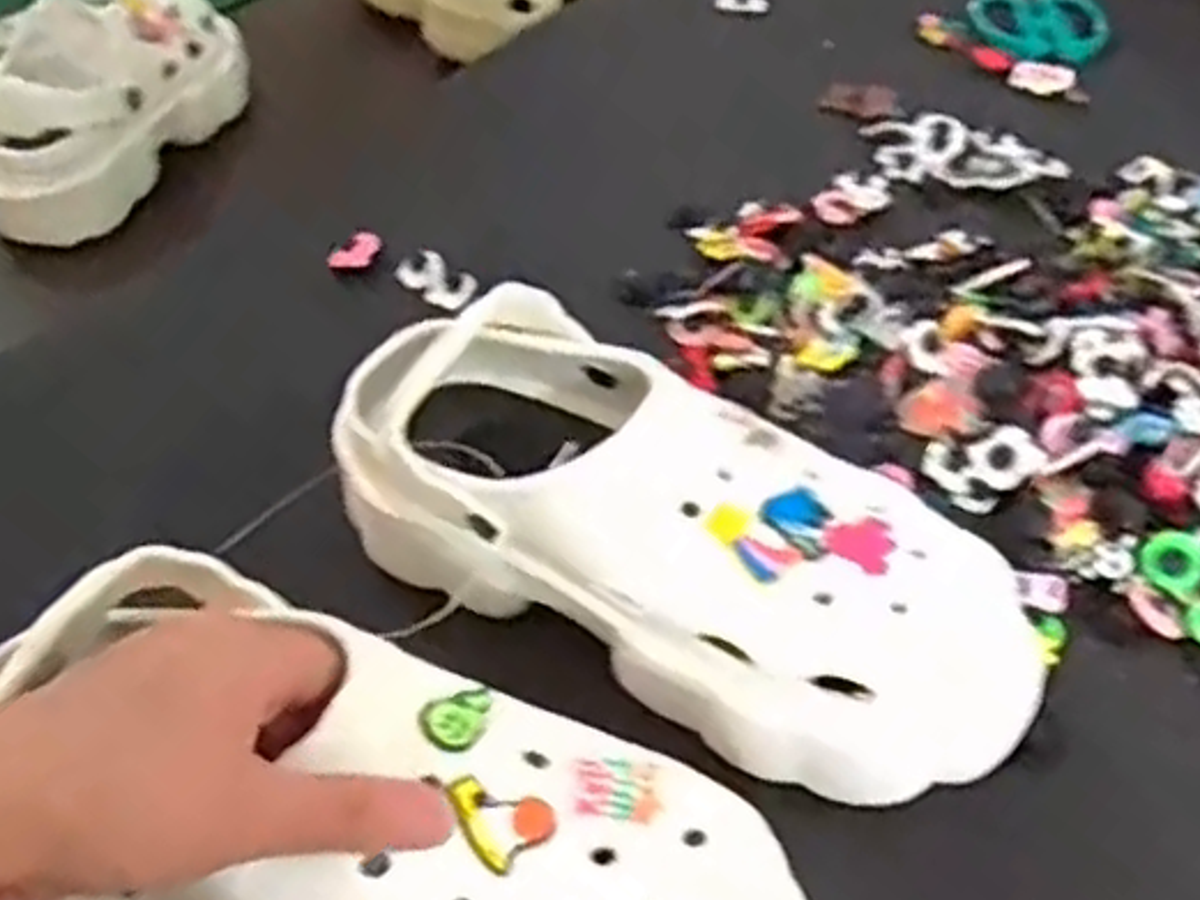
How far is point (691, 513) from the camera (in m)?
0.423
